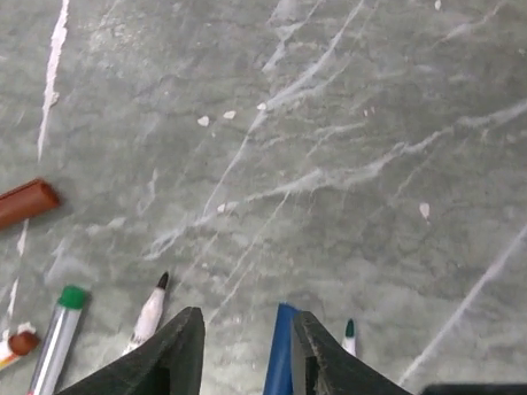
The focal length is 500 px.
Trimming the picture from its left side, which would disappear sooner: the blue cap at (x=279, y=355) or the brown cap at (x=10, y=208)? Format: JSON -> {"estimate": "the brown cap"}
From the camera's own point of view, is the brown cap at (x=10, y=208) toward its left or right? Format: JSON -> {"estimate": "left"}
